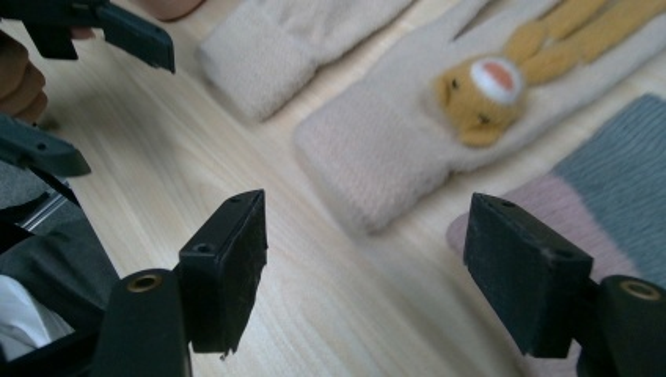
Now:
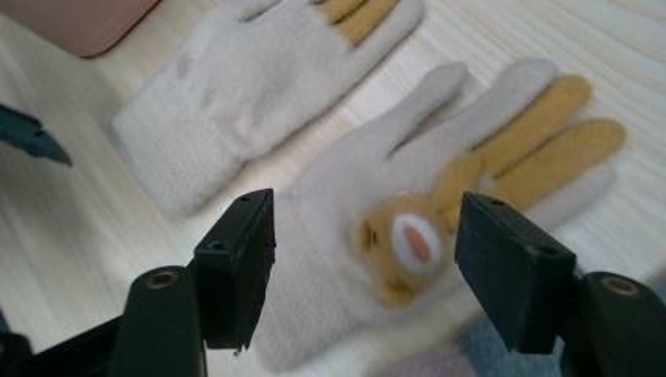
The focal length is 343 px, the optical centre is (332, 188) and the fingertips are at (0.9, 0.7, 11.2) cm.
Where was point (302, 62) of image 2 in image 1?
out of view
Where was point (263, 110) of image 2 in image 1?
[333, 23]
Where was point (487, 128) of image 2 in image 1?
[545, 3]
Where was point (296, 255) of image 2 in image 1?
[376, 121]
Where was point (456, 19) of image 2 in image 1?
out of view
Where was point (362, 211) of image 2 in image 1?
[435, 77]
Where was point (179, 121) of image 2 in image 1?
[260, 37]
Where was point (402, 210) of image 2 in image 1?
[478, 57]
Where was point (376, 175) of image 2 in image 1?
[444, 51]
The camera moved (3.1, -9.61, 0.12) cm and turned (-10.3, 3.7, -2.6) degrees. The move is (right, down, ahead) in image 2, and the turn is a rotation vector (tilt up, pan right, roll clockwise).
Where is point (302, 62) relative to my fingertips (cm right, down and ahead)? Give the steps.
Match in image 1: out of view, so can't triangulate
Estimated depth ≈ 18.9 cm
Right of the camera = (x − centre x) × depth ÷ focal length = (302 − 332) × 18.9 ÷ 343 = -1.7 cm
Down from the camera = (y − centre y) × depth ÷ focal length = (62 − 188) × 18.9 ÷ 343 = -6.9 cm
From the fingertips = (right, down, depth) − fingertips = (-1.7, -6.9, 18.9) − (0.9, 0.7, 11.2) = (-2.6, -7.6, 7.7) cm
Between the fingers? no
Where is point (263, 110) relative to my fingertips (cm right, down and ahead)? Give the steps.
Match in image 1: (333, 23)
Lens distortion: small
Corrected for the turn = (333, 23) rotated by (10.3, -3.7, 2.6) degrees = (319, -62)
Disparity in y = -62 − 110 = -172 px
Pixels from centre = -62 − 188 = -250 px
Depth = (focal length × move down − pixels from centre × move ahead) ÷ disparity = (343 × (-9.61) − (-250) × 0.12) ÷ (-172) = (-3296.23 − (-30)) ÷ (-172) = -3266.23 ÷ (-172) = 19.0 cm
Right of the camera = (x − centre x) × depth ÷ focal length = (263 − 332) × 19.0 ÷ 343 = -3.8 cm
Down from the camera = (y − centre y) × depth ÷ focal length = (110 − 188) × 19.0 ÷ 343 = -4.3 cm
From the fingertips = (right, down, depth) − fingertips = (-3.8, -4.3, 19.0) − (0.9, 0.7, 11.2) = (-4.7, -5.0, 7.8) cm
Between the fingers? no
